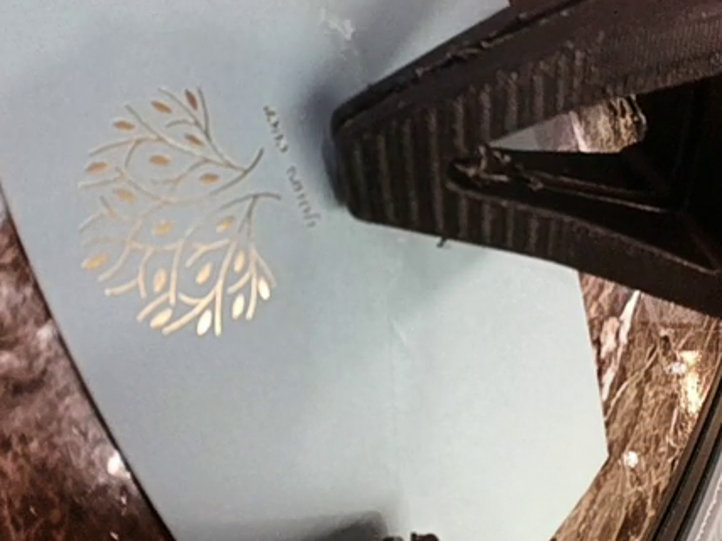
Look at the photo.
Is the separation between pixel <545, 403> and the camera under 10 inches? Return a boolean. true
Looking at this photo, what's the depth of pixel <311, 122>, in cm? 8.6
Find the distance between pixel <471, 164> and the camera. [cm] 8.2
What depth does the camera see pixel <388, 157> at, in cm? 7.7
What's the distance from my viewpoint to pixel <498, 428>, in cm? 11.8
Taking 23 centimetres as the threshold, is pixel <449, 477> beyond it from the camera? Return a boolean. false
